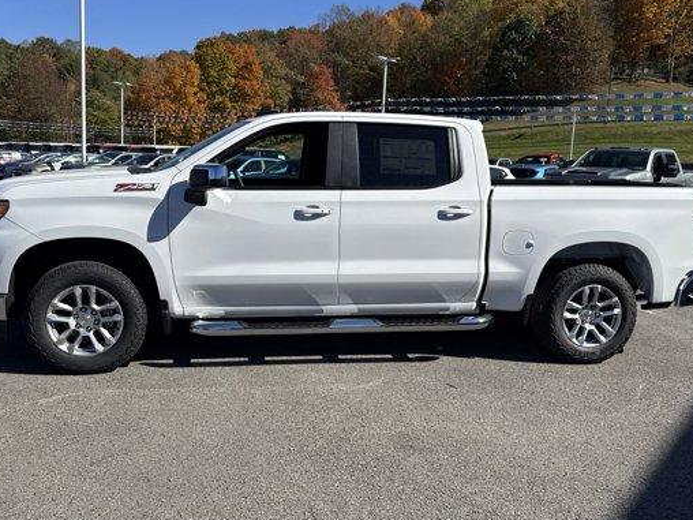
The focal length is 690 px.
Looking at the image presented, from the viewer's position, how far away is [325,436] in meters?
4.16

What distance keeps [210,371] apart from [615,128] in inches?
2408

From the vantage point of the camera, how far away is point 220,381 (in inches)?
198

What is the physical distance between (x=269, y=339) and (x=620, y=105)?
69.4 metres

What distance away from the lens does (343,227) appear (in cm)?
507

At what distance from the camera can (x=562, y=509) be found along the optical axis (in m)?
3.39

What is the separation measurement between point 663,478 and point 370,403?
1.79m

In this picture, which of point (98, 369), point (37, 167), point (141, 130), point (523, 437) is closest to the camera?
point (523, 437)

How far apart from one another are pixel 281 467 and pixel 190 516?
2.10ft

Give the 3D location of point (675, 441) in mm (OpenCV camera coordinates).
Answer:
(1975, 1087, 4234)

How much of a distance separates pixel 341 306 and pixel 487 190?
4.65 ft

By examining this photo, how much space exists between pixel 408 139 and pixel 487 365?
1889 mm

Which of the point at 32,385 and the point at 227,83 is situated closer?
the point at 32,385

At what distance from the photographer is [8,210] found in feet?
15.7

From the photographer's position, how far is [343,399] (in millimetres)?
4734

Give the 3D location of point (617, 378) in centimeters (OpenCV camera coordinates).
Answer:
(207, 90, 537)

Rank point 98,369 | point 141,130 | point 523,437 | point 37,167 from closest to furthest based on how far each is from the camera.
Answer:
point 523,437
point 98,369
point 37,167
point 141,130

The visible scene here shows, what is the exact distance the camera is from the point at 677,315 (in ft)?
24.8

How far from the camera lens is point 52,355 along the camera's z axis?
4960 mm

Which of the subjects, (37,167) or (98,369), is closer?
(98,369)

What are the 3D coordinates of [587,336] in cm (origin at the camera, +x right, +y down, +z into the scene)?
(195, 62, 567)

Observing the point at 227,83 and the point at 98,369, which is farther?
the point at 227,83

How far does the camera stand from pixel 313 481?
3.60m
